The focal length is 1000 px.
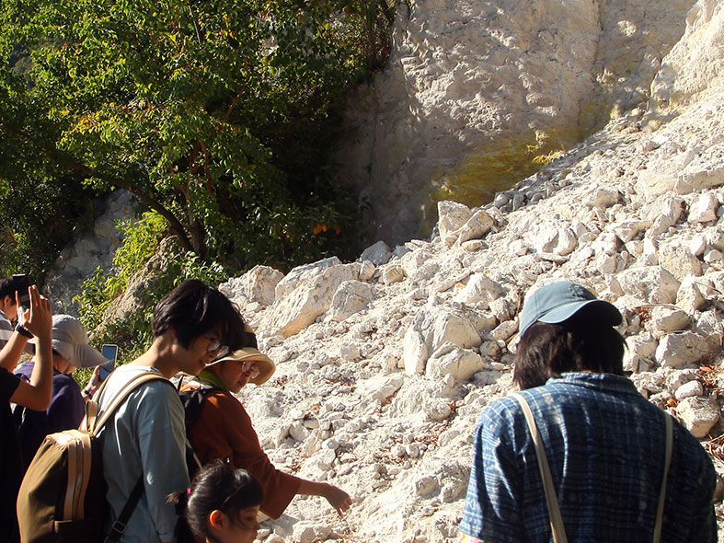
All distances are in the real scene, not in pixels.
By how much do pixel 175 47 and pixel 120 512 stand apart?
9.12 meters

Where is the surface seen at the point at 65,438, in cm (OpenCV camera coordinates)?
(-92, 51, 305)

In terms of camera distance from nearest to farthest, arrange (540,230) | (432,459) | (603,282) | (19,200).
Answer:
(432,459) < (603,282) < (540,230) < (19,200)

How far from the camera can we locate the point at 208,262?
39.6 feet

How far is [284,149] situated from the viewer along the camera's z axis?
12338mm

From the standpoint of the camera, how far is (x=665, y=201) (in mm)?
6671

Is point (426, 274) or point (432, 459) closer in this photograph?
point (432, 459)

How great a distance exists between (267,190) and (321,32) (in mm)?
2170

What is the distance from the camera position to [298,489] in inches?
139

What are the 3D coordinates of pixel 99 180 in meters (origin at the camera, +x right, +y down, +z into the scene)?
(-3.49, -1.21, 13.02)

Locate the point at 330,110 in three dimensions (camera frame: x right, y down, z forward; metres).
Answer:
(-0.41, -2.05, 12.58)

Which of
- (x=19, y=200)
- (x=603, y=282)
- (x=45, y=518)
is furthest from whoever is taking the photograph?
(x=19, y=200)

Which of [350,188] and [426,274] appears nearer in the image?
[426,274]

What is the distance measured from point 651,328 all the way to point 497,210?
3.45 meters

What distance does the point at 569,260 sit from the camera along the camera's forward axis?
673 cm

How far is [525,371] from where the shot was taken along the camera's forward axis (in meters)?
2.43

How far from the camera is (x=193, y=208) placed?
1179cm

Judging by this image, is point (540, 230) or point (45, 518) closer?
point (45, 518)

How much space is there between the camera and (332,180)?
12263 millimetres

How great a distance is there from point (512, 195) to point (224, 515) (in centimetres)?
636

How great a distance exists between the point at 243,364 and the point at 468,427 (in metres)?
2.02

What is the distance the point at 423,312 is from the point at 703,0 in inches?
218

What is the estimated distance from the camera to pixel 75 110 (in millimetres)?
14152
